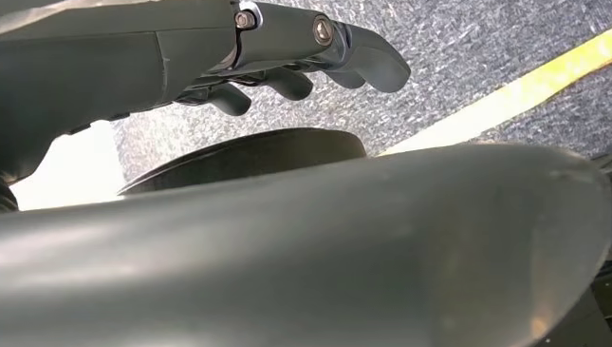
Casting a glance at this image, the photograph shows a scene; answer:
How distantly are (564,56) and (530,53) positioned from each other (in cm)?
4.3

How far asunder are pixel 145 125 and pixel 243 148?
1.46 m

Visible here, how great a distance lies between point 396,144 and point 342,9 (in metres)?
0.30

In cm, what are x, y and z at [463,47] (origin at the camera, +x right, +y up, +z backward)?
(25.0, 20.1, -66.9)

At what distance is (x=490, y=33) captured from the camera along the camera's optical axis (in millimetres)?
639

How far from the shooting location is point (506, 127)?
63.2 centimetres

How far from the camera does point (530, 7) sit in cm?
59.7

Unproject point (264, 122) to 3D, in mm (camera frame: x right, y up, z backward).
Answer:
(-105, 126, -1013)

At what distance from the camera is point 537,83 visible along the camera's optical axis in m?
0.60

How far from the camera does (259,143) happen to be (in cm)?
14.5

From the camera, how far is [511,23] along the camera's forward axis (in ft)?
2.02

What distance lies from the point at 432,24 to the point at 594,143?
0.31 m

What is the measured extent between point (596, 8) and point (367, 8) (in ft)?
1.22

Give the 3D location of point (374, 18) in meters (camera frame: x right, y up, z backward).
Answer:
(0.127, 0.291, -0.785)

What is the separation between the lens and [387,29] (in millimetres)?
767

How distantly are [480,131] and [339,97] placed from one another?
0.971ft

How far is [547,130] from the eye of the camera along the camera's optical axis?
23.34 inches

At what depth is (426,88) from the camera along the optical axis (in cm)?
72.1
